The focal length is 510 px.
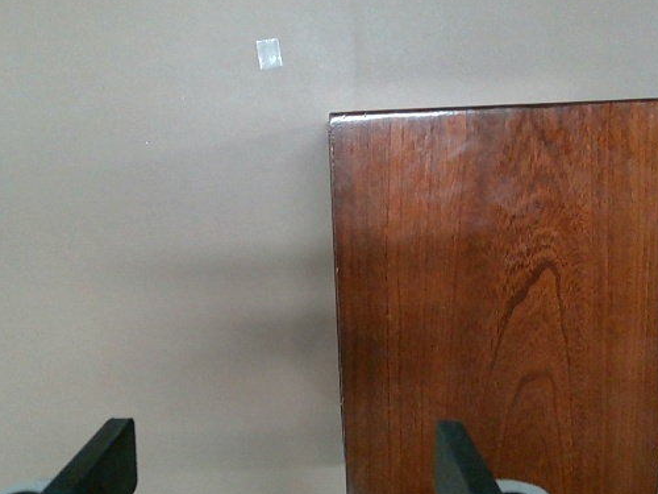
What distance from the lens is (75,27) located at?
0.532 m

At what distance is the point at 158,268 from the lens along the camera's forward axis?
0.588 m

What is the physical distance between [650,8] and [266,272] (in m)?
0.505

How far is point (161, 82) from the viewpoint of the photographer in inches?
21.48

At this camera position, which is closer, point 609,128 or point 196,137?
point 609,128

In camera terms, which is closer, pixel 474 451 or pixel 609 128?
pixel 474 451

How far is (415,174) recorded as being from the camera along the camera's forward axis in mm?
365

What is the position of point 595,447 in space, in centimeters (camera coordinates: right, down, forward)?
(21.4, 16.1, 41.3)

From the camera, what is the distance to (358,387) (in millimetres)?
397

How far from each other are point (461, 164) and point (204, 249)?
33.0cm

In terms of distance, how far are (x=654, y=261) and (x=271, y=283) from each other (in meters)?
0.377

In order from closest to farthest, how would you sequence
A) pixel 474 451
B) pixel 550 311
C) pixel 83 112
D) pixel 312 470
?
pixel 474 451, pixel 550 311, pixel 83 112, pixel 312 470

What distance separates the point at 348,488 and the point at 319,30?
444mm

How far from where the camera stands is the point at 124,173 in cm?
56.5

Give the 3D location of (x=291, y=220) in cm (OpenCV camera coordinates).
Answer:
(-4.3, -3.0, 58.0)

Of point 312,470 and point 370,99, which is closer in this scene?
point 370,99

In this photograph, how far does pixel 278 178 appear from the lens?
1.870ft

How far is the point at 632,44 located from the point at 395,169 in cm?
37.4

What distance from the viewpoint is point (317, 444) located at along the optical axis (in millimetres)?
637

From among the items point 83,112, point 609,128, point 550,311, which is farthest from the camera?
point 83,112

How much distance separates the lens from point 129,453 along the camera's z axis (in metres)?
0.148

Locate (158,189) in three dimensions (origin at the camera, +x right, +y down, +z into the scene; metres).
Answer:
(-0.192, -0.065, 0.569)

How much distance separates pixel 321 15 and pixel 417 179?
0.270 m
